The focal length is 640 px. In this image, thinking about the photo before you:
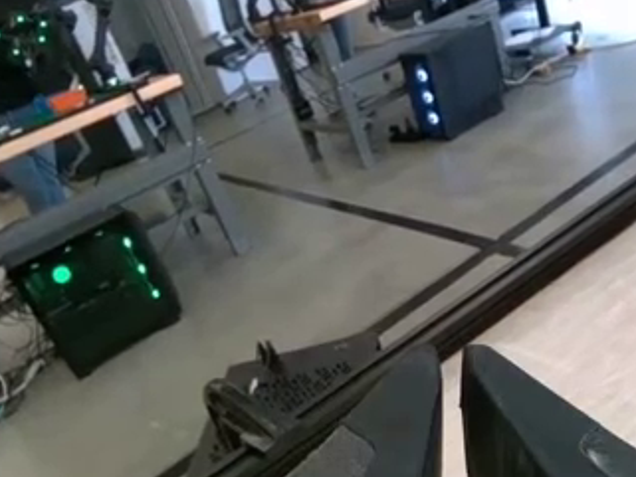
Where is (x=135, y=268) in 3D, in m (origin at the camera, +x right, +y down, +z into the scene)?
(-0.640, 0.108, 2.357)

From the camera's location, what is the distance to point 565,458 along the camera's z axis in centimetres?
6.3

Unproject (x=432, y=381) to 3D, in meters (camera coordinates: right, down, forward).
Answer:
(0.016, 0.020, 0.088)

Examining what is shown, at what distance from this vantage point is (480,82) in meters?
3.14

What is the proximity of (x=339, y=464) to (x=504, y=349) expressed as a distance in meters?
0.33

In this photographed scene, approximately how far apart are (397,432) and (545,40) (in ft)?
13.18

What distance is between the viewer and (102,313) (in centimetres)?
234.0

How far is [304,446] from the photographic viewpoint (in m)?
0.33

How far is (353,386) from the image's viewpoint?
0.36m

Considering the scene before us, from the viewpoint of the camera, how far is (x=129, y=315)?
2.38 meters

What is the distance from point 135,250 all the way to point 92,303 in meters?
0.24

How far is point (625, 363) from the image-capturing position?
0.33 meters

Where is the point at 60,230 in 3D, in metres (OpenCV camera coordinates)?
(-0.866, -0.024, 2.280)

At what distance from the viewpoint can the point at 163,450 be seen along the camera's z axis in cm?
166.6

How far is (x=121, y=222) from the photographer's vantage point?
2309 mm
